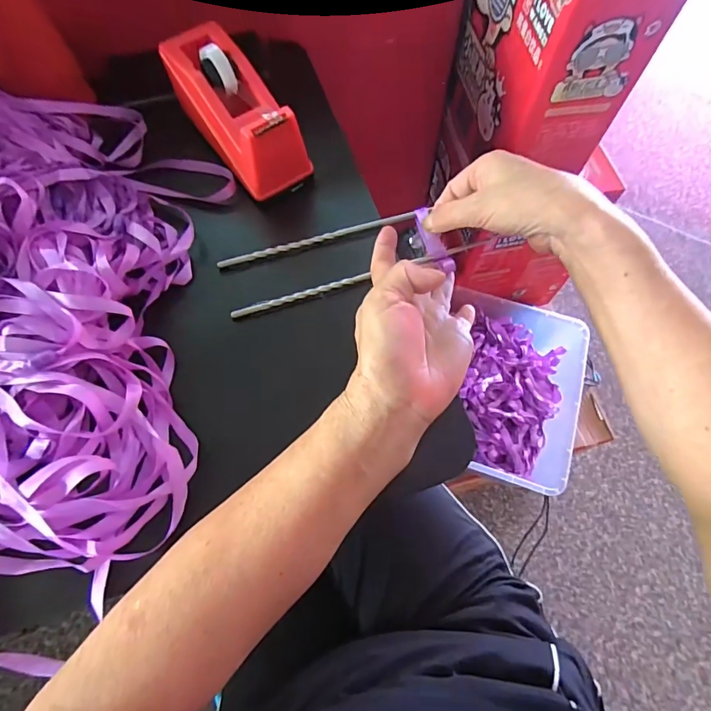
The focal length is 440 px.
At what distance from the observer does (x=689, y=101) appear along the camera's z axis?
1.697 meters

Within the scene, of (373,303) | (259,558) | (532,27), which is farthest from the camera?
(532,27)

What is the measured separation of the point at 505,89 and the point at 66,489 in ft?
1.829

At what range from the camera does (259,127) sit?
340mm

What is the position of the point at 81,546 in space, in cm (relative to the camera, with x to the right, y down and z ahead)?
(-16.8, 11.7, 26.9)

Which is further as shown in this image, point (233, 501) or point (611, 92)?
point (611, 92)

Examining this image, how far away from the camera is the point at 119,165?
0.417 metres

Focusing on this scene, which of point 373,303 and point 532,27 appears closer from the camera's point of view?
point 373,303

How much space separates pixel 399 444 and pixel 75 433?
21.1 centimetres

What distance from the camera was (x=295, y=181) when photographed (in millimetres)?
391

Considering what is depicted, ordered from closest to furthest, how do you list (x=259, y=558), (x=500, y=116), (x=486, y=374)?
(x=259, y=558)
(x=500, y=116)
(x=486, y=374)

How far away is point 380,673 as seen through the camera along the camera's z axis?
0.368 metres

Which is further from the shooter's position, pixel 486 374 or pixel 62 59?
pixel 486 374

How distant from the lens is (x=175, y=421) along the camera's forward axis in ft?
1.035

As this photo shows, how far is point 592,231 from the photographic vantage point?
27.2 centimetres

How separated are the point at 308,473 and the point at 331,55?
1.668 ft

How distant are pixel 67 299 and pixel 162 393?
9.3 cm

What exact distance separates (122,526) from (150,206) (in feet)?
0.874

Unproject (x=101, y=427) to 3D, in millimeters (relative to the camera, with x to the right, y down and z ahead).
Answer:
(-167, 48, 288)

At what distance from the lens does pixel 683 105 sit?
5.506 feet

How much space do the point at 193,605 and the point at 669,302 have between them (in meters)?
0.318

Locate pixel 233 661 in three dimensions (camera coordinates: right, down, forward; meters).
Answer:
(-0.066, 0.166, 0.238)

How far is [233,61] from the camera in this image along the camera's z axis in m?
0.371
